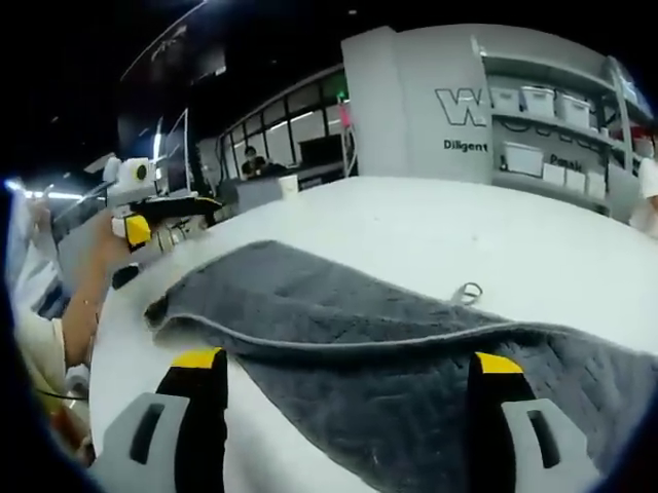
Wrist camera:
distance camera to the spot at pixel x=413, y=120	2.11 m
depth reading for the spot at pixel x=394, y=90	1.96 m
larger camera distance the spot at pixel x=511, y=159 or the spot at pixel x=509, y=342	The spot at pixel x=511, y=159
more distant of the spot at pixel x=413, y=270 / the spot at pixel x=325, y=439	The spot at pixel x=413, y=270
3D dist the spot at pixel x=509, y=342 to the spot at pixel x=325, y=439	0.16 m
